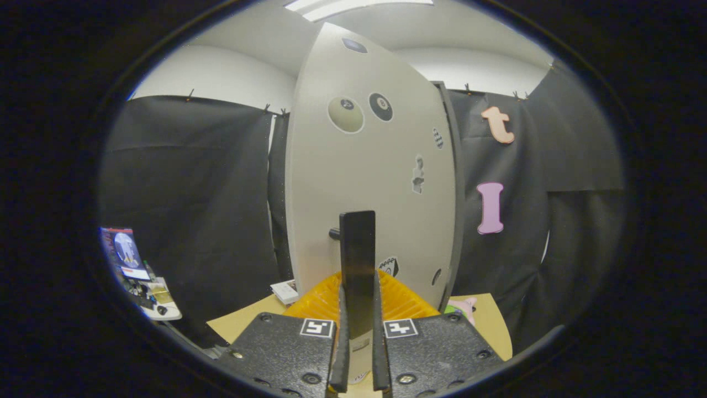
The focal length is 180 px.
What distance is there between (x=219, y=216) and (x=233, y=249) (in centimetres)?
27.9

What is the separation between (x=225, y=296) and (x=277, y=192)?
1012 millimetres

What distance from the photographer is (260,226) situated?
1.199 m

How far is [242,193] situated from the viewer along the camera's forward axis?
107.2cm

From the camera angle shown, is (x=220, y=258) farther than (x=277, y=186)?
No

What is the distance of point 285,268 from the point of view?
1.320 meters

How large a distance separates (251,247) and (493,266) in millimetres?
1615

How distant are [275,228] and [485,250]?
145.2cm

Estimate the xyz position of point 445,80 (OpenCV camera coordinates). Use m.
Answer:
(0.676, -1.121, 0.942)

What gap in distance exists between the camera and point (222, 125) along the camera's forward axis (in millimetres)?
845

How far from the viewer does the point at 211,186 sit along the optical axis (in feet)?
2.816

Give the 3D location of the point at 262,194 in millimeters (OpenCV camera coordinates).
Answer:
(-719, -97, 1216)

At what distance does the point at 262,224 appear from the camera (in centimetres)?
121.6

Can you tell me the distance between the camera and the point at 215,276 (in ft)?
2.770

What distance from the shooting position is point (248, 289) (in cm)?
104.8

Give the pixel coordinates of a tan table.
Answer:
(243, 320)

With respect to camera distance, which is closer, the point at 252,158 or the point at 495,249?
the point at 495,249
